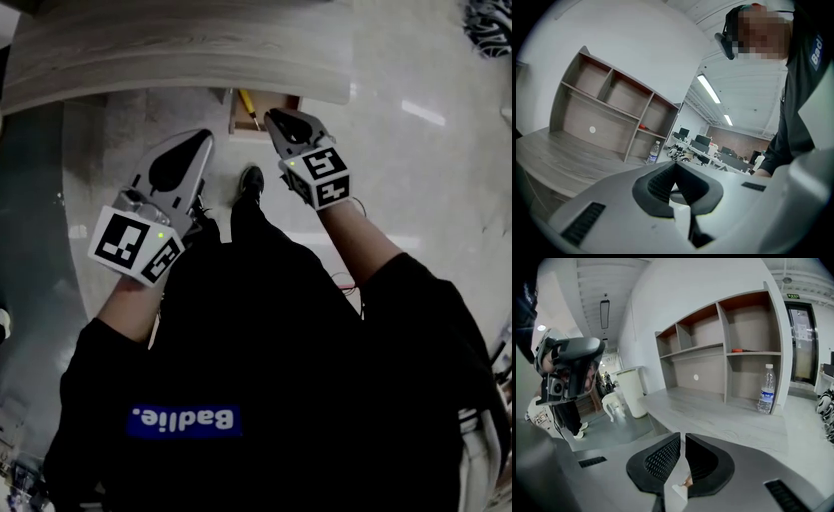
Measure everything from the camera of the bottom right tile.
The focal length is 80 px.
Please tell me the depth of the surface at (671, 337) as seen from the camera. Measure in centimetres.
78.2 cm

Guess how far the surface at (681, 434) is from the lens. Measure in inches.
11.2 in

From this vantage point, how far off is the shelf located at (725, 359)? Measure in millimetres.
363 mm

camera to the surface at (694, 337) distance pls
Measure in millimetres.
595 mm

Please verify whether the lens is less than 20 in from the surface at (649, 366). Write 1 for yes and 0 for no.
0

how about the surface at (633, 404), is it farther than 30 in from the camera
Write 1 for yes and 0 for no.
1

